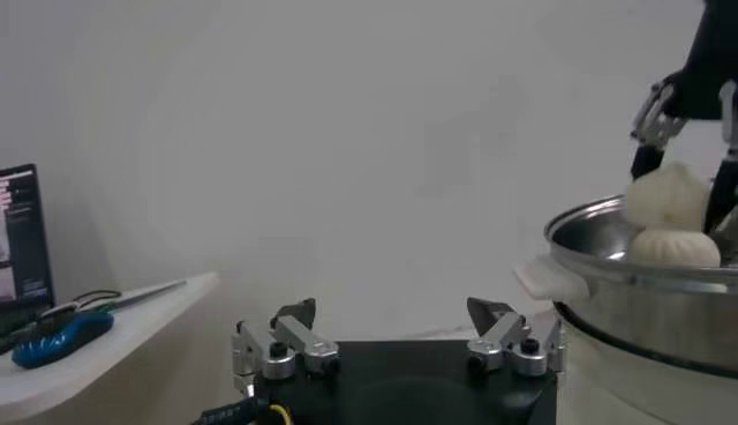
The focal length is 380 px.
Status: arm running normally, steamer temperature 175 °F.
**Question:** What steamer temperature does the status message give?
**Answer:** The status message gives a steamer temperature of 175 °F.

**Question:** Depth of the steamer seen at (646, 303) from the viewer? Round it. Reply in plain English.
**Answer:** Depth: 27 cm.

**Question:** The held baozi seen at (665, 192) is how far from the camera? Round it. Reply in plain English.
**Answer:** Somewhere near 34 cm.

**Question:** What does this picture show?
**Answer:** It shows a robotic gripper handling white buns at a metal steamer pot, with another gripper's open jaws in the foreground.

**Question:** Say how much deeper the surface at (332, 68) sits than the surface at (675, 204). Round it. Reply in plain English.
**Answer:** Around 32 cm, I think.

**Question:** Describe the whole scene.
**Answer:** On the right, a dark robotic gripper holds a white bun above another bun in a metal steamer pot. A second gripper with two silver and black jaws is at the bottom of the view, in front of a plain pale wall. On the left, a white surface holds a blue object and part of a dark screen.

**Question:** Say the depth of the surface at (314, 245). Round it. Reply in plain English.
**Answer:** Roughly 70 cm from the viewpoint.

